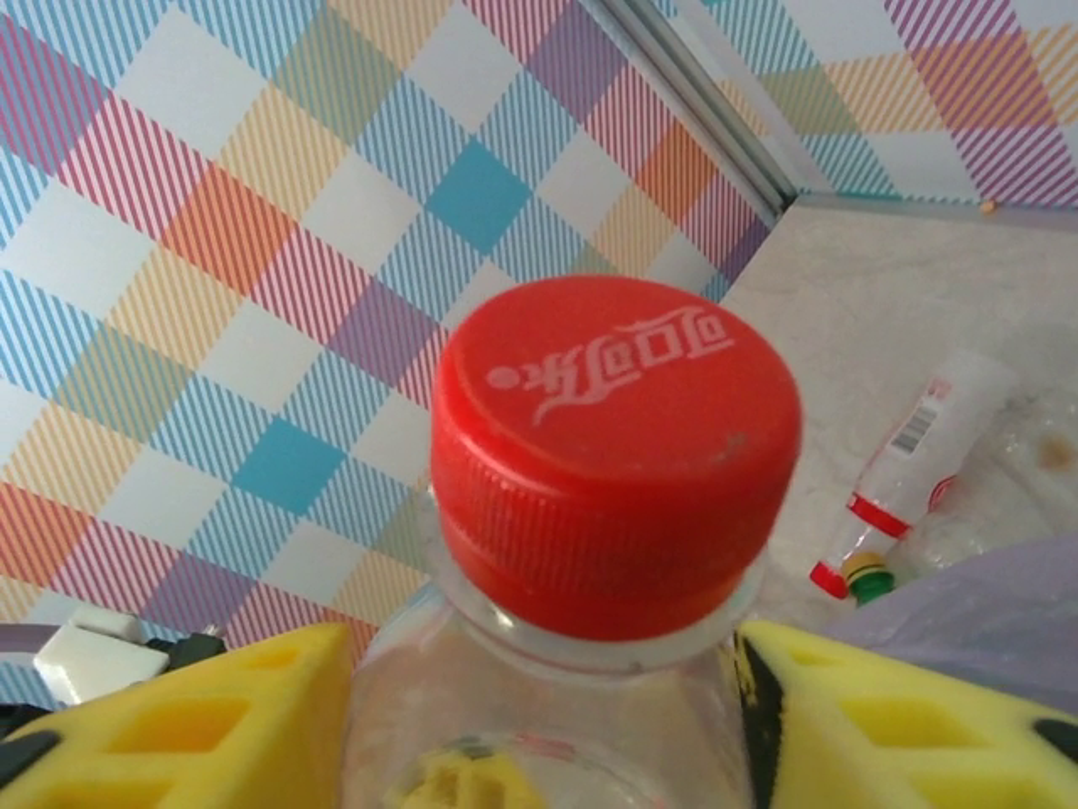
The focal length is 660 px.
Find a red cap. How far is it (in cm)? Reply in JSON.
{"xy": [619, 422], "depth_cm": 6.4}
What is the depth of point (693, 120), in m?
0.758
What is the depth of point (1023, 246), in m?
0.546
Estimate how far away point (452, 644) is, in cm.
7.9
